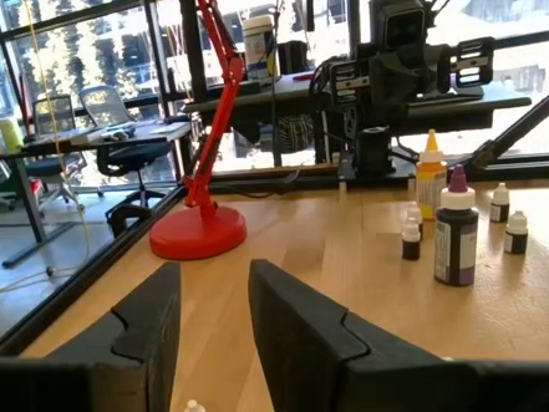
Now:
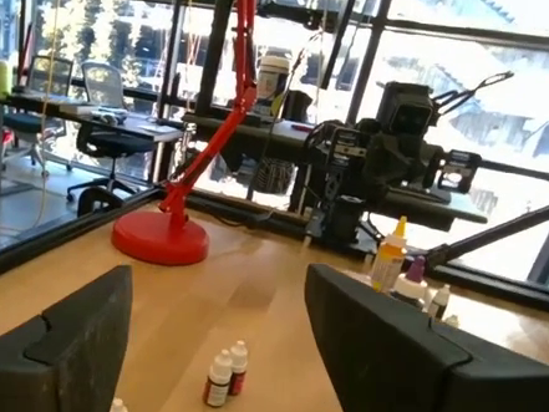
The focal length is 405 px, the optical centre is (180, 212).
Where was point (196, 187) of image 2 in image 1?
[221, 171]
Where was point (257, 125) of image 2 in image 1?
[257, 90]
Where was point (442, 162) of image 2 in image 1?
[453, 59]
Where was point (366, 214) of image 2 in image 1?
[395, 139]
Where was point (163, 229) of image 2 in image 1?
[196, 224]
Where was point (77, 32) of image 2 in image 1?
[66, 66]
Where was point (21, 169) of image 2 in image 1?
[58, 211]
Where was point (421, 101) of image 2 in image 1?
[409, 6]
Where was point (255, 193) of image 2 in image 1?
[283, 156]
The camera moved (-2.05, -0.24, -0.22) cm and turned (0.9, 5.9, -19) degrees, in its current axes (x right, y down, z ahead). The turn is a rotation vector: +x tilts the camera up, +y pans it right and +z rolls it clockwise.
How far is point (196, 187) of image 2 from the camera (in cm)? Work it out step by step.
In image 1: (221, 171)
Lens distortion: small
Corrected for the turn = (221, 171) rotated by (-0.9, -5.9, 19) degrees = (190, 186)
Shift in x = 190 - 196 = -6 px, too small to triangulate
Depth ~ 92.9 cm
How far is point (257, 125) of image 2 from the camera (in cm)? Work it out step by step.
In image 1: (257, 90)
Lens distortion: small
Corrected for the turn = (257, 90) rotated by (-0.9, -5.9, 19) degrees = (248, 123)
Shift in x = 248 - 257 = -9 px, too small to triangulate
Depth ~ 129.8 cm
